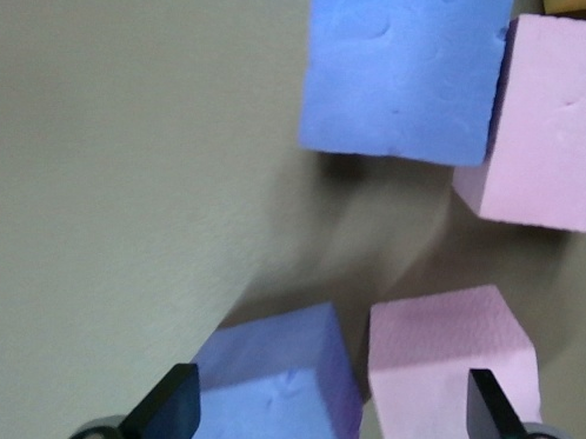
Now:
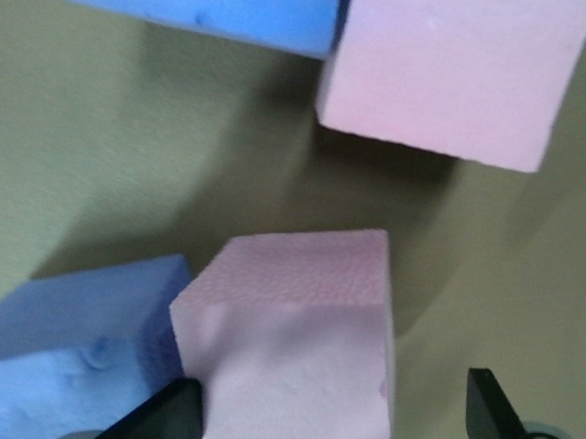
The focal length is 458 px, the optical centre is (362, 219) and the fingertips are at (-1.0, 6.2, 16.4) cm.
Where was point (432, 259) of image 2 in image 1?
[555, 310]
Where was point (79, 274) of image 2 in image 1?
[255, 324]
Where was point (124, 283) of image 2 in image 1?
[293, 327]
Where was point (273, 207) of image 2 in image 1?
[417, 272]
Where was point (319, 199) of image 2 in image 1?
[455, 263]
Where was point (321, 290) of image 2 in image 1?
[478, 346]
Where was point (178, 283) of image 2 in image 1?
[333, 325]
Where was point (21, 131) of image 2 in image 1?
[226, 224]
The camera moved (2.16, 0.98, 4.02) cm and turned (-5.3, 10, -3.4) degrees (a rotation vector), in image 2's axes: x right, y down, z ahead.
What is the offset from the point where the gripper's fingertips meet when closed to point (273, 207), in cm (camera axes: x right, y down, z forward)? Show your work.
In image 1: (417, 272)
Lens distortion: small
Without the rotation = (417, 272) rotated by (5.3, -10, 3.4) degrees = (335, 230)
Shift in x = 335 − 273 = 62 px
Pixels from centre = 335 − 362 = -27 px
Depth = (focal length × move right − pixels from centre × move ahead) ÷ shift = (458 × 2.16 − (-27) × 4.02) ÷ 62 = (989.28 − (-108.54)) ÷ 62 = 1097.82 ÷ 62 = 17.7 cm
Right of the camera = (x − centre x) × depth ÷ focal length = (273 − 362) × 17.7 ÷ 458 = -3.4 cm
Down from the camera = (y − centre y) × depth ÷ focal length = (207 − 219) × 17.7 ÷ 458 = -0.5 cm
From the fingertips = (right, down, depth) − fingertips = (-3.4, -0.5, 17.7) − (-1.0, 6.2, 16.4) = (-2.4, -6.7, 1.3) cm
Would closing now pinch that exact spot? no
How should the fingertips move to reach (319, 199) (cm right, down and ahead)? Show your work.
In image 1: (455, 263)
Lens distortion: small
Without the rotation = (455, 263) rotated by (5.3, -10, 3.4) degrees = (372, 223)
Shift in x = 372 − 319 = 53 px
Pixels from centre = 372 − 362 = 10 px
Depth = (focal length × move right − pixels from centre × move ahead) ÷ shift = (458 × 2.16 − 10 × 4.02) ÷ 53 = (989.28 − 40.2) ÷ 53 = 949.08 ÷ 53 = 17.9 cm
Right of the camera = (x − centre x) × depth ÷ focal length = (319 − 362) × 17.9 ÷ 458 = -1.7 cm
Down from the camera = (y − centre y) × depth ÷ focal length = (199 − 219) × 17.9 ÷ 458 = -0.8 cm
From the fingertips = (right, down, depth) − fingertips = (-1.7, -0.8, 17.9) − (-1.0, 6.2, 16.4) = (-0.7, -7.0, 1.5) cm
Would closing now pinch that exact spot? no
